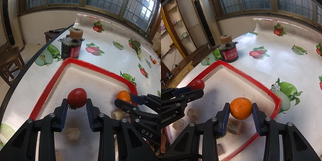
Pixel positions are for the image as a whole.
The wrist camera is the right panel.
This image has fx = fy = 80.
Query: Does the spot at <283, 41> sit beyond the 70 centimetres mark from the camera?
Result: no
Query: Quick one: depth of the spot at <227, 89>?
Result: 0.180 metres
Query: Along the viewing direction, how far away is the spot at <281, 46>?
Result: 0.270 metres
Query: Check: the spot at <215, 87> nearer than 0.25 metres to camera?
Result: yes
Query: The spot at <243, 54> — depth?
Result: 0.267 metres
